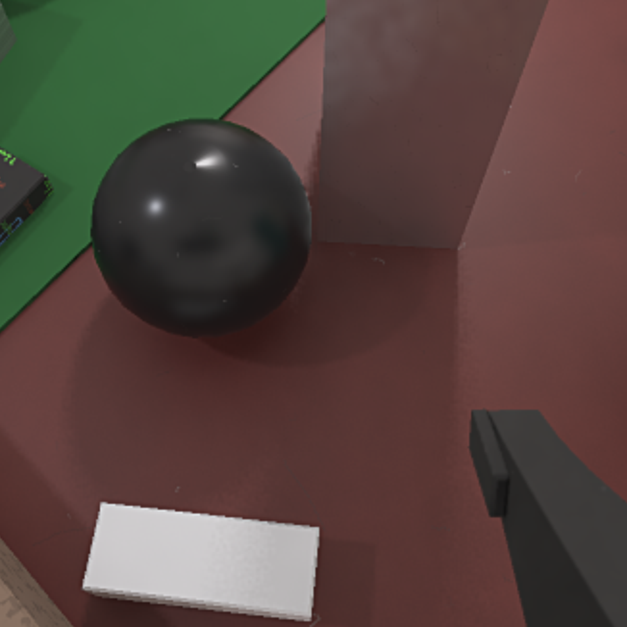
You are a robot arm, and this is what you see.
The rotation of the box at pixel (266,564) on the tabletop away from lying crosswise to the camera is 6°.
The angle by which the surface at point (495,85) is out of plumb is 0°.
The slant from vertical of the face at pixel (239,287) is 25°.
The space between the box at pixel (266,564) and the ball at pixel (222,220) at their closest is 4.9 cm.
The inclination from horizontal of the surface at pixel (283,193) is 50°.
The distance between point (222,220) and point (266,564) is 9.1 cm.
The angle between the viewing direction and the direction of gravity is 24°.
